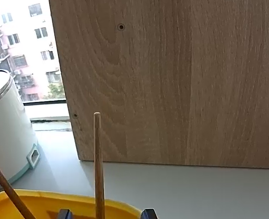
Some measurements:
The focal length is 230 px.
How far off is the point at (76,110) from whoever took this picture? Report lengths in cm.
The camera is 33.2 centimetres from the point at (76,110).

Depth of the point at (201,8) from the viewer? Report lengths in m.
Looks like 0.252 metres.

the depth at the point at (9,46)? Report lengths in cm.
It's roughly 42.4 centimetres from the lens.

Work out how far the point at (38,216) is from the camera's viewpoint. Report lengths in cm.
The point at (38,216) sits about 16.6 centimetres away.

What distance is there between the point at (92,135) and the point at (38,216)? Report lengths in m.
roughly 0.188 metres

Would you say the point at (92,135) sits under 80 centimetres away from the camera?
Yes.

